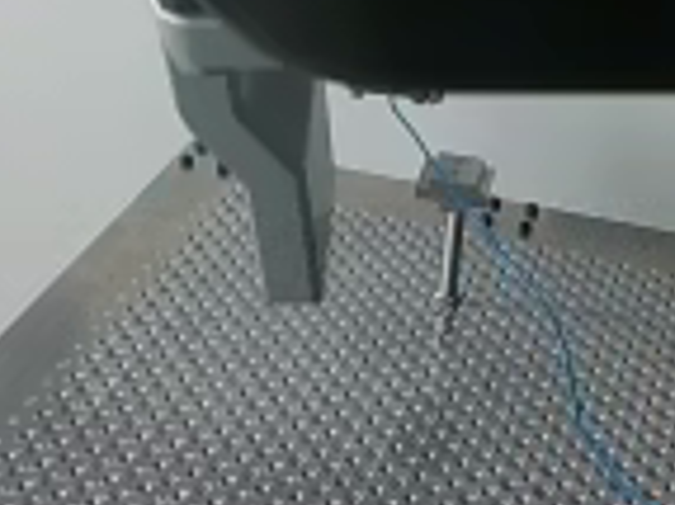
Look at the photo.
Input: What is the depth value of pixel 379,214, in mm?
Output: In this image, the depth of pixel 379,214 is roughly 1079 mm.
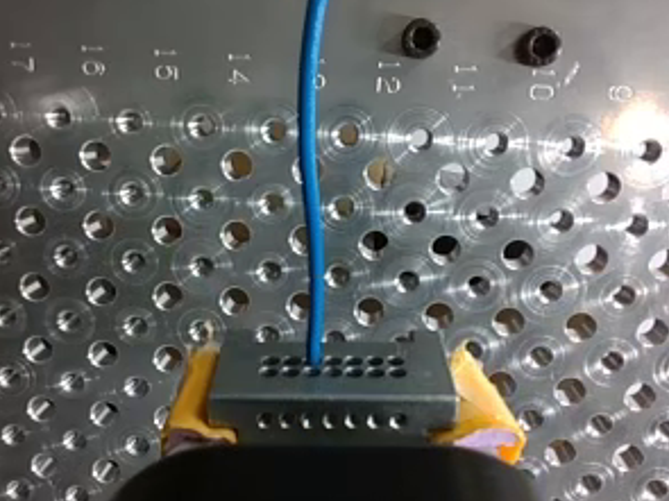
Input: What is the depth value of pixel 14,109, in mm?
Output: In this image, the depth of pixel 14,109 is roughly 191 mm.
